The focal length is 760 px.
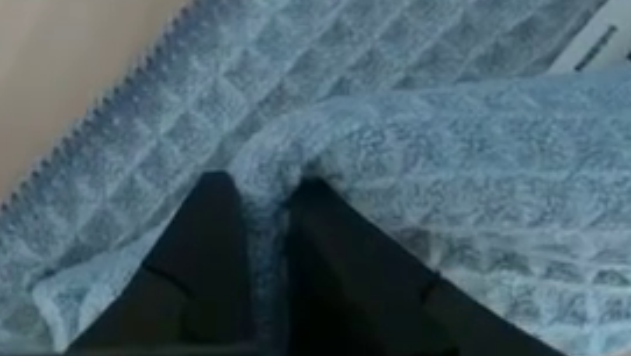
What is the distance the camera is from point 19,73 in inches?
4.09

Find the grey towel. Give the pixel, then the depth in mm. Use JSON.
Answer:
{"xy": [266, 161], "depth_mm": 99}

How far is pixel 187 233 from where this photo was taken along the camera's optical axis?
3.39 inches

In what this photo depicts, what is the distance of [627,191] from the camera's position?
0.107 meters

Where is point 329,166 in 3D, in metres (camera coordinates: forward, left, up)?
(0.098, -0.001, 0.002)

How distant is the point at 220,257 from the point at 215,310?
0.46 inches

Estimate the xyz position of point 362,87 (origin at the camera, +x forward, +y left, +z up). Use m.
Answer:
(0.115, -0.007, 0.014)

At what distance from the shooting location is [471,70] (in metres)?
0.119

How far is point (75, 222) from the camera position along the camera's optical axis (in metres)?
0.110

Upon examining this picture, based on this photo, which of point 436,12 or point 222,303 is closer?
point 222,303

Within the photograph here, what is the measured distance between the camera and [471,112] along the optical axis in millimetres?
103

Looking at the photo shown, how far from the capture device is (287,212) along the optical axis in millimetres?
95

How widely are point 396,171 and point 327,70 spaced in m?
0.022

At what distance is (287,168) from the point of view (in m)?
0.098

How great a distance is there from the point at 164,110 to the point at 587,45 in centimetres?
6.6

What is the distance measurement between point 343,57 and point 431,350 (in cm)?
5.9

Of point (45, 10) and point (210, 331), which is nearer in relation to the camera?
point (210, 331)
